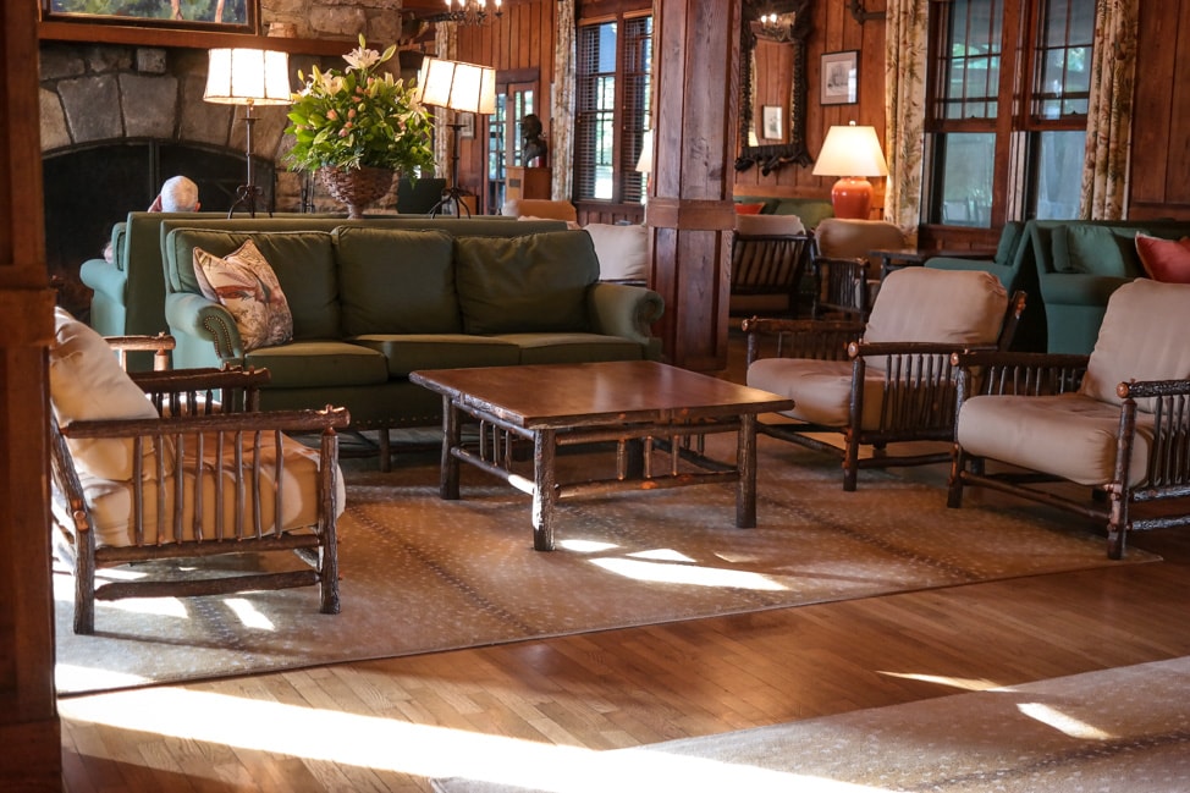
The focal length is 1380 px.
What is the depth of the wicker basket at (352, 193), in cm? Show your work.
Endpoints: (320, 175), (396, 175)
Physical size ≈ 34.7 cm
Size in pixels = 396 - 320 = 76 px
Depth = focal length × physical size / size in pixels = 1380 × 34.7 / 76 = 630.1 cm
